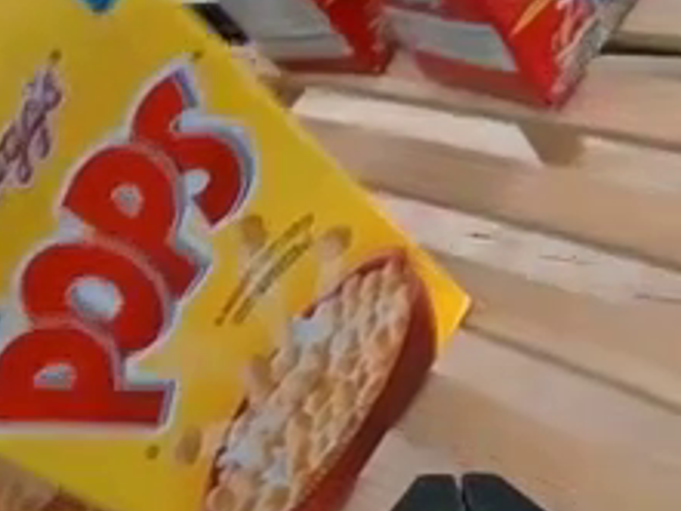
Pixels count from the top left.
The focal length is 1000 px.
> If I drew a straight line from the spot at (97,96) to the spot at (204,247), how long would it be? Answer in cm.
3 cm
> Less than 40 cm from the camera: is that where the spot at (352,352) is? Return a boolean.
true
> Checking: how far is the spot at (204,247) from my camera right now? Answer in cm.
16 cm
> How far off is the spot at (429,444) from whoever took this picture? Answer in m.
0.19 m
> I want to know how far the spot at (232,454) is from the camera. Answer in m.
0.17 m
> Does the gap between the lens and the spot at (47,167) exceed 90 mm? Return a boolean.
true
